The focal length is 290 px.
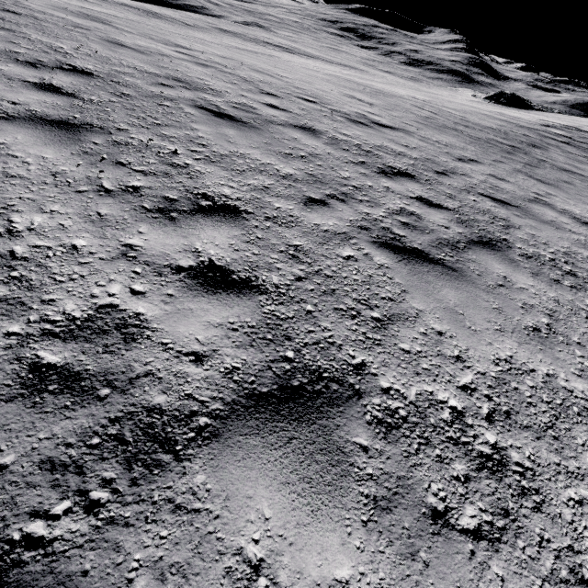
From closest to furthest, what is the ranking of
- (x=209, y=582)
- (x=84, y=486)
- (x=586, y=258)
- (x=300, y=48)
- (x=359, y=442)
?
(x=209, y=582), (x=84, y=486), (x=359, y=442), (x=586, y=258), (x=300, y=48)

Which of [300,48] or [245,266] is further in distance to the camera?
[300,48]

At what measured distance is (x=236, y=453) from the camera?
1.57 meters

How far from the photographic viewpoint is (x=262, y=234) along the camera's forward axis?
9.91 ft

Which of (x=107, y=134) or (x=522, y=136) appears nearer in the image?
(x=107, y=134)

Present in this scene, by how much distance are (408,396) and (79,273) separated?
8.25ft

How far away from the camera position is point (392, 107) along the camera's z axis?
11.1m

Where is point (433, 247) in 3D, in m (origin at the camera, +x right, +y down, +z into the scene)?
(1.83, -0.61, 3.86)

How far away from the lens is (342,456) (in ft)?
5.62

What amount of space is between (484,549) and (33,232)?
3.57 metres

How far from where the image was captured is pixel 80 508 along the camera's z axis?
4.13ft

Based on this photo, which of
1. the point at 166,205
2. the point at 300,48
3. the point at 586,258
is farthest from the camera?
the point at 300,48

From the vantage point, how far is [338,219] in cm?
370

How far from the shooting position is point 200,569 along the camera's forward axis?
123 cm

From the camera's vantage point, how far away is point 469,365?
8.25 feet

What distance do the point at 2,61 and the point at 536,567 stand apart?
25.4 ft

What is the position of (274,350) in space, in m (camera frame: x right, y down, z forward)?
(-0.14, 0.40, 2.09)

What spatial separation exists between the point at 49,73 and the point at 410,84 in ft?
203

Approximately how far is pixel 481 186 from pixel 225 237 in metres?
6.33

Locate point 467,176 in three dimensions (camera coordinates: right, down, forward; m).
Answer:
(3.99, -2.70, 6.78)

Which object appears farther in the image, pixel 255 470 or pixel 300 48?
pixel 300 48

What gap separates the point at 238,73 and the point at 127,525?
32.5 ft

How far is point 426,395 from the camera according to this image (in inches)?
85.7
